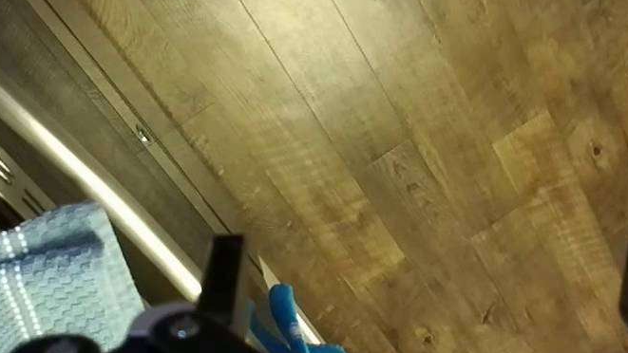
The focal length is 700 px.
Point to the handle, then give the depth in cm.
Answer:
[78, 174], 51.7 cm

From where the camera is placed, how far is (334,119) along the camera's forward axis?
1.56 m

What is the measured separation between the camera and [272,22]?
1429 millimetres

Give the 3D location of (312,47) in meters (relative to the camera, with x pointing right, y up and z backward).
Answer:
(-0.004, 0.271, -1.476)

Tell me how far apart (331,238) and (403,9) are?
56.0 cm

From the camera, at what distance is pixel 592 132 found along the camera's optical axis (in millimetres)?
1746

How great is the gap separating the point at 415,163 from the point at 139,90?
67.5 cm

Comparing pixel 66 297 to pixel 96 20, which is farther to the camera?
pixel 96 20

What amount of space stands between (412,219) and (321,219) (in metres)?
0.24

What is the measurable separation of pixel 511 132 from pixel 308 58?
55.2 cm

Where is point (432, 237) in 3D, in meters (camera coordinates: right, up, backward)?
(0.301, -0.156, -1.765)

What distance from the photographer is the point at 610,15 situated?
162.2 cm

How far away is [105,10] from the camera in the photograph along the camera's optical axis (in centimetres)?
132.9

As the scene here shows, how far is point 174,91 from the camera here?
4.677ft

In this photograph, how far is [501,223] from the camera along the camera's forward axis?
179.8cm

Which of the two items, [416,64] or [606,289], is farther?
[606,289]

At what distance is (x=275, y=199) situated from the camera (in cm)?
159.0

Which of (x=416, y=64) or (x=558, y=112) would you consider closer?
(x=416, y=64)
